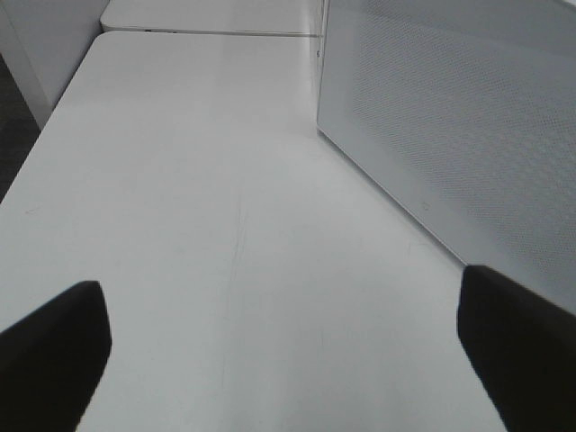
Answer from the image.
Query: If I'm looking through this camera, how far away is the surface at x=299, y=332? Use a full sentence.
Result: The camera sees the surface at x=299, y=332 at a depth of 39.0 centimetres.
Query: If I'm looking through this camera, how far away is the surface at x=272, y=190? Use a full sentence.
Result: The camera sees the surface at x=272, y=190 at a depth of 50.0 centimetres.
Query: If I'm looking through this camera, how far away is the surface at x=227, y=238? Use a full sentence.
Result: The camera sees the surface at x=227, y=238 at a depth of 45.5 centimetres.
Query: If I'm looking through this camera, how far away is the surface at x=251, y=45? Use a full sentence.
Result: The camera sees the surface at x=251, y=45 at a depth of 70.3 centimetres.
Query: If I'm looking through this camera, how far away is the surface at x=157, y=128? Use a full sentence.
Result: The camera sees the surface at x=157, y=128 at a depth of 56.8 centimetres.
Query: If I'm looking through this camera, how far away is the surface at x=503, y=99? Use a full sentence.
Result: The camera sees the surface at x=503, y=99 at a depth of 31.5 centimetres.
Query: How far is the surface at x=157, y=128 away from the surface at x=251, y=45? Use a full sentence.
Result: The surface at x=251, y=45 lies at a distance from the surface at x=157, y=128 of about 23.0 centimetres.
Query: Estimate the distance from the camera to the surface at x=80, y=173. Use a full sentence.
Result: Relative to the camera, the surface at x=80, y=173 sits at a depth of 51.4 centimetres.
